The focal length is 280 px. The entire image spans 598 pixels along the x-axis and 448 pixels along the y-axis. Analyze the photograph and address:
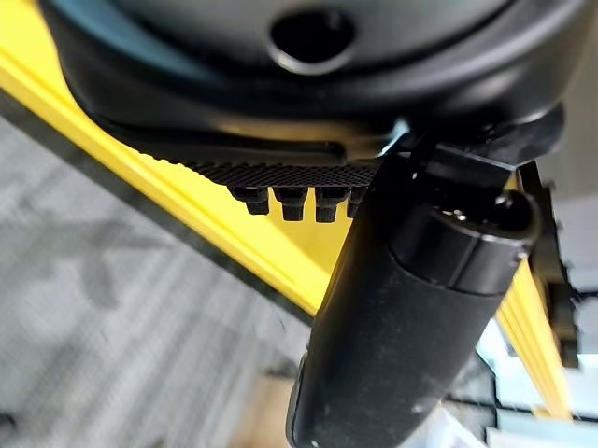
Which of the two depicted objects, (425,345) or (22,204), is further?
(22,204)

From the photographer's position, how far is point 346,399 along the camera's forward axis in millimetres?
74

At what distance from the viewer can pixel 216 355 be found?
65.5cm

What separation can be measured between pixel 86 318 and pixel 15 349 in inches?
3.78

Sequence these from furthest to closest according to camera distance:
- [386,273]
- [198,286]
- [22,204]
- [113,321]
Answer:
1. [198,286]
2. [113,321]
3. [22,204]
4. [386,273]

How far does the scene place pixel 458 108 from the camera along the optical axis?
4.8 centimetres

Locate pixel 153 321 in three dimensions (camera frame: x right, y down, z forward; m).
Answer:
(-0.322, 0.172, 0.568)

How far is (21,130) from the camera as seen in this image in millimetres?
448

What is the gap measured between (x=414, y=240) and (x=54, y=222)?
61.7 cm

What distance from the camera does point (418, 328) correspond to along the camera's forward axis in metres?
0.06

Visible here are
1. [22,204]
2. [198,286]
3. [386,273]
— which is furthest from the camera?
[198,286]

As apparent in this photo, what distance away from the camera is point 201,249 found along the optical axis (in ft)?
2.16

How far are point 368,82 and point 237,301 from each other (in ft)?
2.37

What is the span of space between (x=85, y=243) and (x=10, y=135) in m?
0.20

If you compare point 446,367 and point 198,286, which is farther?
point 198,286

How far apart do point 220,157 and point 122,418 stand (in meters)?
0.66

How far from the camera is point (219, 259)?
0.69 meters

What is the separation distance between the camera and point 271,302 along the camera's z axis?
795 millimetres

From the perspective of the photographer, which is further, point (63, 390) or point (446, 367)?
point (63, 390)

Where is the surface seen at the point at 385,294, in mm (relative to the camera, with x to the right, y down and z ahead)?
(16, 13, 62)

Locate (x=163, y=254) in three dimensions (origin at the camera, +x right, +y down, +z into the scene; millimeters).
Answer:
(-317, 39, 594)

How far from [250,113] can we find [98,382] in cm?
63.9

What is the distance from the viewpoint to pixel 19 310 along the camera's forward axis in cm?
42.9
